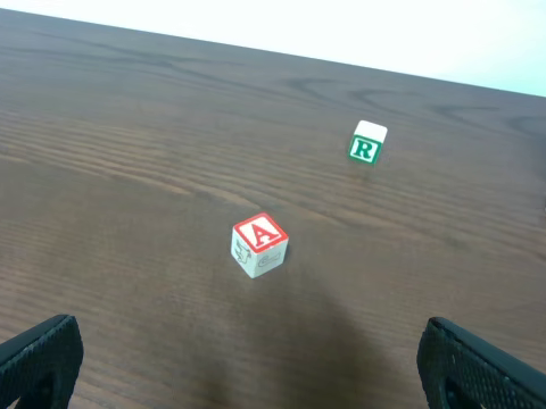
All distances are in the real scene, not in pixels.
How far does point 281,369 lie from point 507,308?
18.0 centimetres

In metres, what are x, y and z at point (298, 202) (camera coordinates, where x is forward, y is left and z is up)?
(0.338, -0.022, 0.002)

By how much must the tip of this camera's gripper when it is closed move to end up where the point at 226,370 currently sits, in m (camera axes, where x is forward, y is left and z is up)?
(0.126, 0.021, -0.067)

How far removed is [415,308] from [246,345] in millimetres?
127

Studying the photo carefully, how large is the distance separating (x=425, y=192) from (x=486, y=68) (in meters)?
0.33

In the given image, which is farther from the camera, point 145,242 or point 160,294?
point 145,242

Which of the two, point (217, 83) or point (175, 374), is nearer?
point (175, 374)

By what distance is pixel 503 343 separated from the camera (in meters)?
0.26

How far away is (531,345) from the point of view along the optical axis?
0.26 metres

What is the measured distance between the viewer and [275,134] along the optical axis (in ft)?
1.36

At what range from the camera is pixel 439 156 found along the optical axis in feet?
1.39

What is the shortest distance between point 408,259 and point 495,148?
0.24 meters

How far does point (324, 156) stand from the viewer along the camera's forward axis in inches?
15.61

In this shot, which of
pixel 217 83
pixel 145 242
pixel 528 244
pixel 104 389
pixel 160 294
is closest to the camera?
pixel 104 389

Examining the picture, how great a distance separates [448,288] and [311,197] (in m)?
0.13

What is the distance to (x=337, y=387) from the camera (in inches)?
8.82

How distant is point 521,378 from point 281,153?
33.5cm

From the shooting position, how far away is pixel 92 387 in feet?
0.66

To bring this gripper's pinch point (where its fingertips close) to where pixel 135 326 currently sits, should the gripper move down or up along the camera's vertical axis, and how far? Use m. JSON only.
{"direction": "down", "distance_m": 0.045}

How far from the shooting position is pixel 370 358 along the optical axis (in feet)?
0.79

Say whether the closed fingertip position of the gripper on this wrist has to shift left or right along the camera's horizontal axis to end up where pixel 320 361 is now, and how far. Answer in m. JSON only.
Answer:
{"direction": "right", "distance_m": 0.037}

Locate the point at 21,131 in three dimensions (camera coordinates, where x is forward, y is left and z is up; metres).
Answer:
(0.362, 0.260, 0.076)

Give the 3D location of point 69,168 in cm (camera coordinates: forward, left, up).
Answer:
(33.0, 18.9, 3.3)

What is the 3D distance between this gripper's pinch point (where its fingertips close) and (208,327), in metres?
0.15

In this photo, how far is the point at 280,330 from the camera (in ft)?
0.81

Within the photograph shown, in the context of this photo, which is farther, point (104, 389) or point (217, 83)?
point (217, 83)

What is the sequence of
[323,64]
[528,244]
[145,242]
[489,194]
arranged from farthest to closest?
[323,64] > [489,194] > [528,244] > [145,242]
